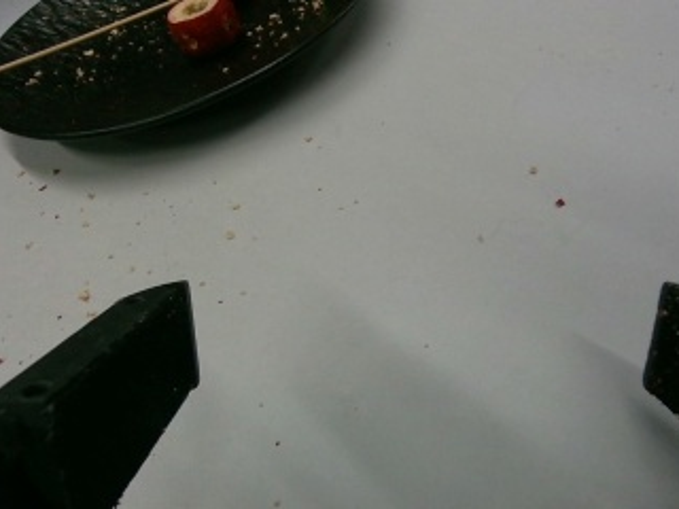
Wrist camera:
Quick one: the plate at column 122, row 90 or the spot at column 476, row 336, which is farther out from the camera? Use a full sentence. Of the spot at column 476, row 336 and the plate at column 122, row 90, the one with the larger depth is the plate at column 122, row 90.
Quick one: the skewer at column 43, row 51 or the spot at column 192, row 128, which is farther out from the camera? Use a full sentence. Of the spot at column 192, row 128 and the skewer at column 43, row 51, the one with the larger depth is the skewer at column 43, row 51.
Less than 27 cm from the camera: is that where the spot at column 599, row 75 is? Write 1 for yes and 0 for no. 1
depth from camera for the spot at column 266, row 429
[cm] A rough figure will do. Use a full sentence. From the viewpoint of this photo, the spot at column 266, row 429 is 12 cm away.
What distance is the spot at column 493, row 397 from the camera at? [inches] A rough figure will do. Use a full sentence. The distance between the lens and the spot at column 493, row 397 is 4 in.
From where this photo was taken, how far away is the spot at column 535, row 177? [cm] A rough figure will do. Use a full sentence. From the lens, the spot at column 535, row 177 is about 14 cm away.
